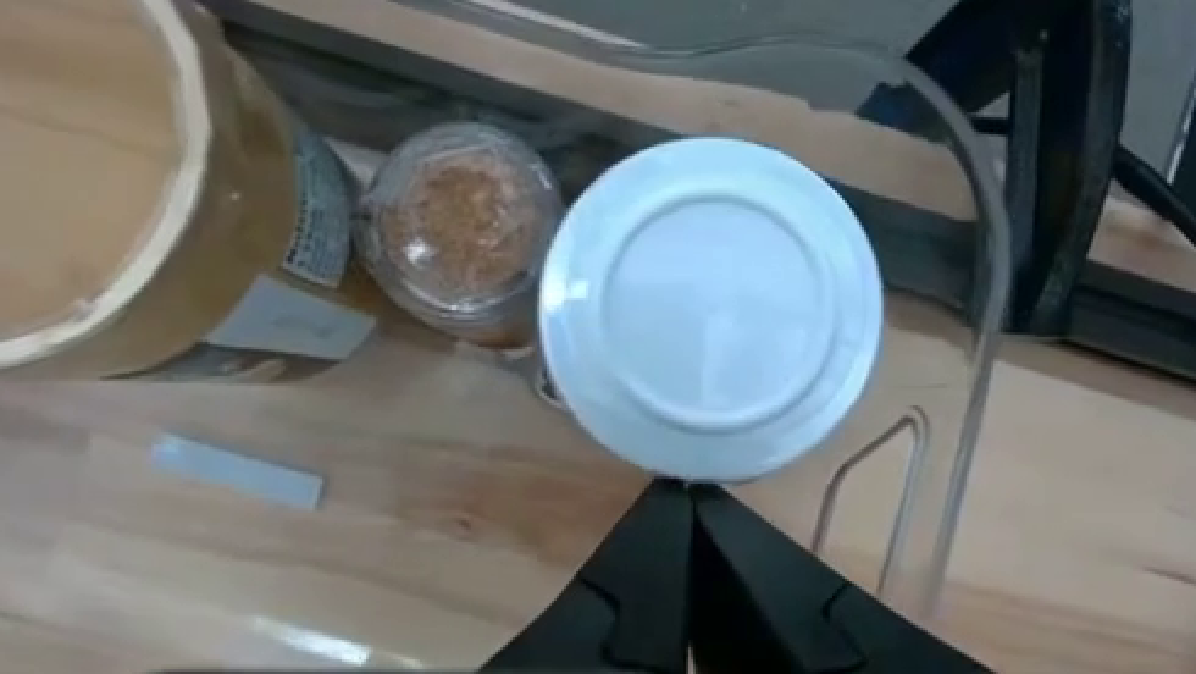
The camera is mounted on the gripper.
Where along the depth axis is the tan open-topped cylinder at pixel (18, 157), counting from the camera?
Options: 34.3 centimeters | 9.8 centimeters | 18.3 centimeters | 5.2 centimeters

9.8 centimeters

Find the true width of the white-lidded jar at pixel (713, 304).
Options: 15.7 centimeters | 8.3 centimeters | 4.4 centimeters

4.4 centimeters

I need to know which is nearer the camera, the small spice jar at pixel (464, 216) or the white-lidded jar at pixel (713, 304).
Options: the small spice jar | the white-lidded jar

the white-lidded jar

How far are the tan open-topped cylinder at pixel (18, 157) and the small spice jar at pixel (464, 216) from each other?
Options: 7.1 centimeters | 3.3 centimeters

7.1 centimeters

